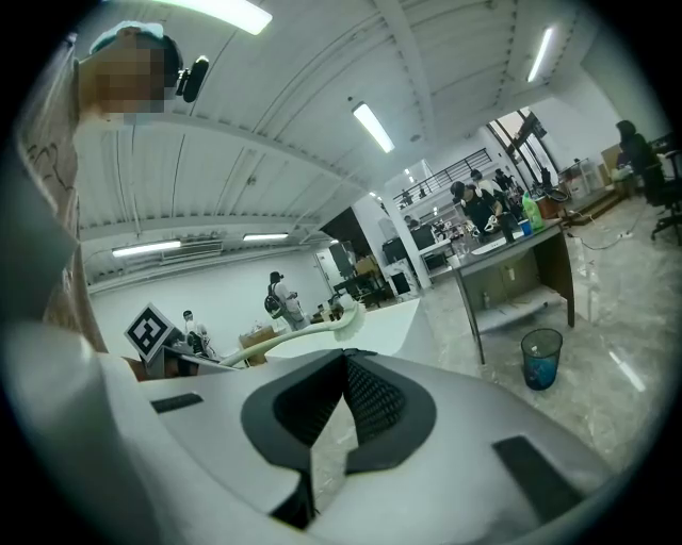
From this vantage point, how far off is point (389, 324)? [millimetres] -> 1047
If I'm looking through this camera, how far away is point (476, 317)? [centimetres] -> 109.0
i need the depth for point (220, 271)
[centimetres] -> 345.5
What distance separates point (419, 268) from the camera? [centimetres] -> 328.7
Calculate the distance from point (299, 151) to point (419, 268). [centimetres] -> 312.6
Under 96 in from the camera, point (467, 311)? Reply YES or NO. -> YES
